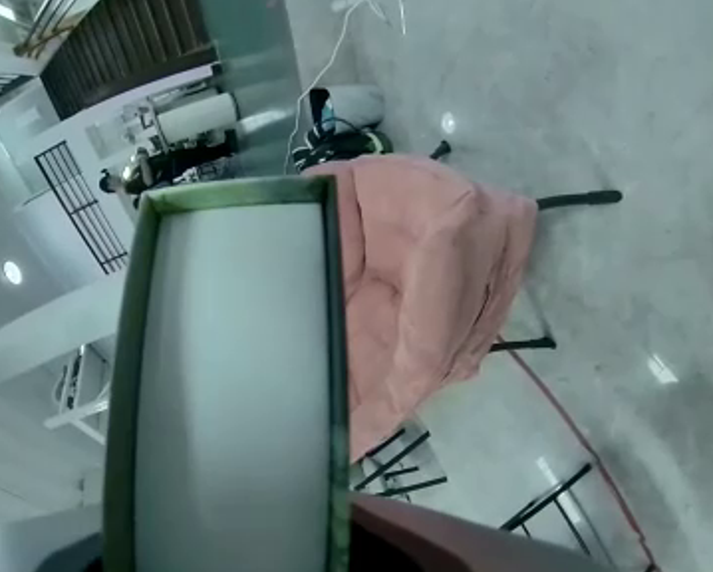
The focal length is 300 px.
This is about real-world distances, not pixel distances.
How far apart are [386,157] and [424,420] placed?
180.3 centimetres

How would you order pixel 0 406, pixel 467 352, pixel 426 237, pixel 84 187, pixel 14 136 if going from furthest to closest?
pixel 84 187
pixel 14 136
pixel 0 406
pixel 467 352
pixel 426 237

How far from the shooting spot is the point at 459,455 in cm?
173.0

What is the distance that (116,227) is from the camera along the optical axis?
5.315m

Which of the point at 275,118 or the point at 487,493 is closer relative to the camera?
the point at 487,493

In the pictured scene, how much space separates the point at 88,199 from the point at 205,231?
24.679ft

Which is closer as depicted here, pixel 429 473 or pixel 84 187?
pixel 429 473

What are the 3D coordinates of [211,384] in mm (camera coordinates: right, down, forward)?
(-36, 25, 67)

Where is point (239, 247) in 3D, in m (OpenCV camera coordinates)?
(-0.035, -0.013, 0.087)

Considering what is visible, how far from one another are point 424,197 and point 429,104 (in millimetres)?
699

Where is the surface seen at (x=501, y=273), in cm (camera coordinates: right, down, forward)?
(31.5, -3.4, 67.4)

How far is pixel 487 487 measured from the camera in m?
1.510

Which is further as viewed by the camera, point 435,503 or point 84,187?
point 84,187

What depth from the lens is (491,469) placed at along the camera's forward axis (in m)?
1.465

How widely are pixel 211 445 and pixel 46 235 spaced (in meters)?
8.010

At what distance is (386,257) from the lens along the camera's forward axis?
0.991 m

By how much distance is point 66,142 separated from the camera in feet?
13.376

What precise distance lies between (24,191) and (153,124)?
202.16 inches

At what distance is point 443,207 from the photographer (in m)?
0.647

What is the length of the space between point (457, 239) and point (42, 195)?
7.789 metres

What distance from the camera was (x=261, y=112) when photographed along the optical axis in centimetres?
210.7

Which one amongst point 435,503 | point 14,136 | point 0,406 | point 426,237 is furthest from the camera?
point 14,136

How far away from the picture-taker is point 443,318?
22.83 inches
